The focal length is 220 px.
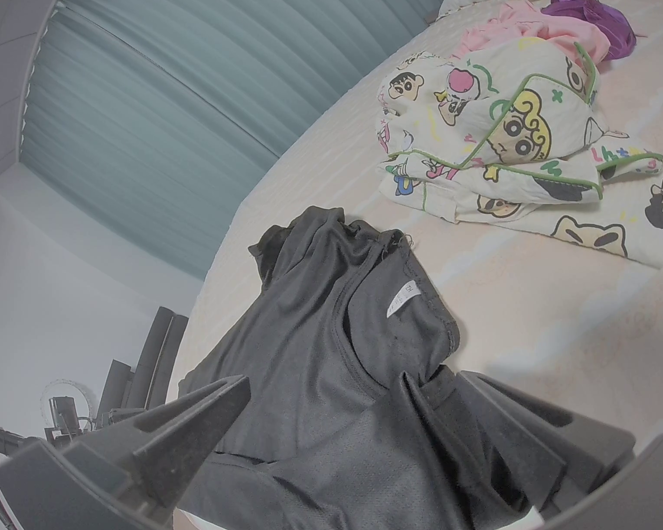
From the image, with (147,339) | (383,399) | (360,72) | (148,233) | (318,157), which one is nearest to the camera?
(383,399)

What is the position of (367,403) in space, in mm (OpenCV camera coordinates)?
(23, 94, 137)

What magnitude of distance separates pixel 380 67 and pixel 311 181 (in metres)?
0.753

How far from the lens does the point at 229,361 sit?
0.324 m

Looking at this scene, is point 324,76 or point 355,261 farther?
point 324,76

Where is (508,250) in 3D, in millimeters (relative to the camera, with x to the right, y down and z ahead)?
(118, -10, 124)

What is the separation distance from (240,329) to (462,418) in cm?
33.9

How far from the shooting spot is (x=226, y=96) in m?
1.153

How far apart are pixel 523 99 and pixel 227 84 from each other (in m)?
1.635

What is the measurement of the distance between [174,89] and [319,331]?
1.803 m

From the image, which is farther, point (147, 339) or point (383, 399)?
point (147, 339)

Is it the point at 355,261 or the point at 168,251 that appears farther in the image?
the point at 168,251

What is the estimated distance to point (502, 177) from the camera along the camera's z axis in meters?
0.108

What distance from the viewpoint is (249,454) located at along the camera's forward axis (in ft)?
0.592

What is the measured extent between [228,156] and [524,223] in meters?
1.779

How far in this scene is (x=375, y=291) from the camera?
0.191 metres

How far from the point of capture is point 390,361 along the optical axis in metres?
0.147

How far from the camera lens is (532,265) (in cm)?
10.7

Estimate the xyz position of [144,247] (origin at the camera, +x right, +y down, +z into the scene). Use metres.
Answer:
(-1.965, -0.181, 1.967)

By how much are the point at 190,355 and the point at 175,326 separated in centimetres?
171.0

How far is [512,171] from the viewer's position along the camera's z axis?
0.101 m

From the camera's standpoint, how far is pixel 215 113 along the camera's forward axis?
1231mm

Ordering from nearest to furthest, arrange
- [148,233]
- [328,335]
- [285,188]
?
[328,335], [285,188], [148,233]
